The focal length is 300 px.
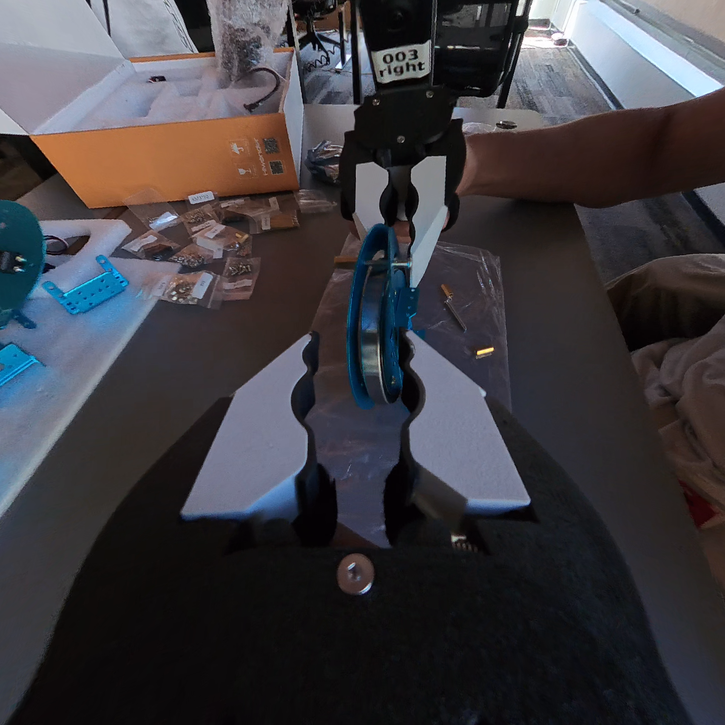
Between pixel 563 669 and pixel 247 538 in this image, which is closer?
pixel 563 669

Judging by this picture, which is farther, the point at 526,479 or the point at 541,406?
the point at 541,406

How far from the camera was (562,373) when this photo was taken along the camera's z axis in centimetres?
24.9

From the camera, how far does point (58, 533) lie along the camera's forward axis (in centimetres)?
19.2

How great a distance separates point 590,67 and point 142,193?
4.604 m

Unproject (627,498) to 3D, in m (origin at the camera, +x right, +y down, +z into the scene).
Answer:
(0.170, 0.087, 0.196)

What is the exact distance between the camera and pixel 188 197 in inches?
15.88

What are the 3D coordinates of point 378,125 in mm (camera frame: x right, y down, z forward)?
(12, -178, 228)

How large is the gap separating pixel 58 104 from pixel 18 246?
26.4 centimetres

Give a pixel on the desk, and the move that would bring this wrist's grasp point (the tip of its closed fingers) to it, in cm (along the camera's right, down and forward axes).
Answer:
[219, 353], offset (-12.7, 0.6, 11.7)

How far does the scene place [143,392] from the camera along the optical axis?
24.9 centimetres

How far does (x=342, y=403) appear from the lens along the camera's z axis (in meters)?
0.238

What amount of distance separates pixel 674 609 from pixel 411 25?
1.196ft

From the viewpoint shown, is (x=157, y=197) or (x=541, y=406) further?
(x=157, y=197)

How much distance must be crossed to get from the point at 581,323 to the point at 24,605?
17.37 inches

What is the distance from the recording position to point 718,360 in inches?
13.17

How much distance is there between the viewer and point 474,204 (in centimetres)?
39.1

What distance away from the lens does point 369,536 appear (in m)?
0.187
